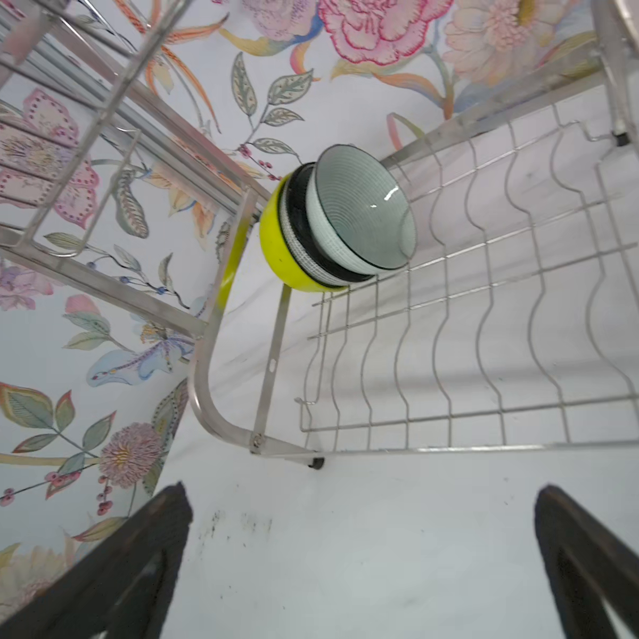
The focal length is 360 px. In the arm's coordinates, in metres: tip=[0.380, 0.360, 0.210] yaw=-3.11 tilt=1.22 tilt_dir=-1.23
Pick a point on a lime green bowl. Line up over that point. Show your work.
Lime green bowl: pixel (285, 260)
Going straight down, the gripper lands at: (557, 549)
Error right in the image ≈ -0.118 m
Error up in the image ≈ 0.193 m
Image right, in the arm's axes = (cos(yaw), sin(yaw)) = (cos(-3.11), sin(-3.11)) = (-1.000, -0.032)
Image up, in the arm's axes = (-sin(yaw), cos(yaw)) = (0.032, -1.000)
Move = error right × image right + error up × image up = -0.118 × (-1.000, -0.032) + 0.193 × (0.032, -1.000) = (0.124, -0.189) m
New position = tip + move = (0.380, 0.360) + (0.124, -0.189) = (0.504, 0.171) m
Length of the move = √(0.124² + (-0.189)²) = 0.226 m
Already lined up (within 0.02 m)? 0.226 ≥ 0.02, so no
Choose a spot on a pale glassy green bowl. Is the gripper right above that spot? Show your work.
Pale glassy green bowl: pixel (367, 216)
Going straight down, the gripper lands at: (557, 549)
Error right in the image ≈ -0.059 m
Error up in the image ≈ 0.237 m
Image right, in the arm's axes = (cos(yaw), sin(yaw)) = (cos(-3.11), sin(-3.11)) = (-1.000, -0.032)
Image up, in the arm's axes = (-sin(yaw), cos(yaw)) = (0.032, -1.000)
Move = error right × image right + error up × image up = -0.059 × (-1.000, -0.032) + 0.237 × (0.032, -1.000) = (0.067, -0.235) m
New position = tip + move = (0.380, 0.360) + (0.067, -0.235) = (0.447, 0.125) m
Length of the move = √(0.067² + (-0.235)²) = 0.244 m
Lined up (within 0.02 m)? 0.244 ≥ 0.02, so no
